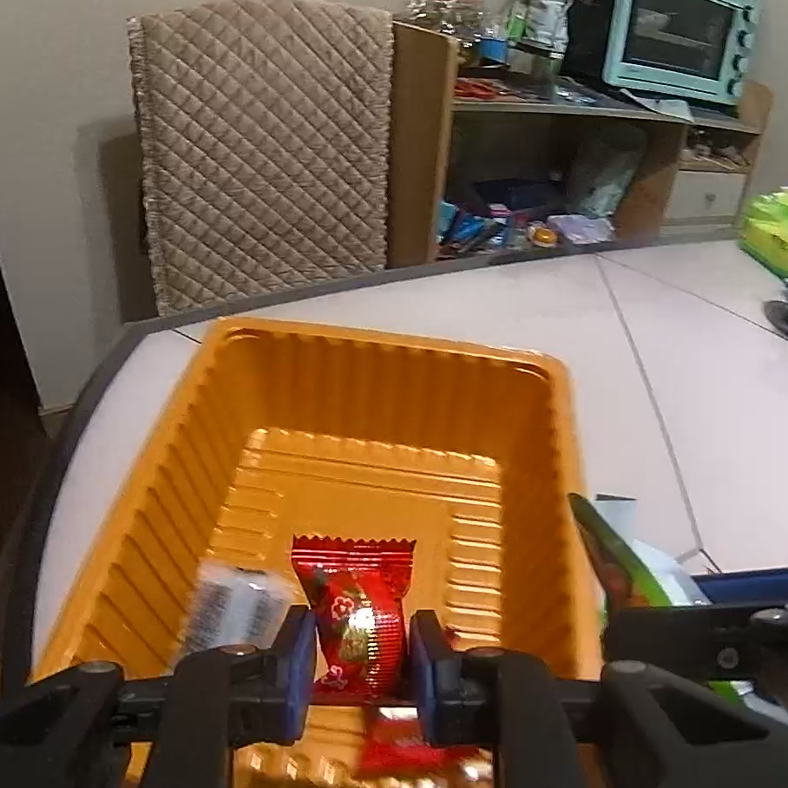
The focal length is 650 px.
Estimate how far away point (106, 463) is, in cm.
38.6
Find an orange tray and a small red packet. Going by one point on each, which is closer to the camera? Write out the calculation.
Orange tray: at (292, 430), depth ~ 40.9 cm
Small red packet: at (355, 583), depth ~ 15.7 cm
Depths: 15.7 < 40.9
Closer: small red packet
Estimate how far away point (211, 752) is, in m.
0.07
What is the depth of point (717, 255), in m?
0.68
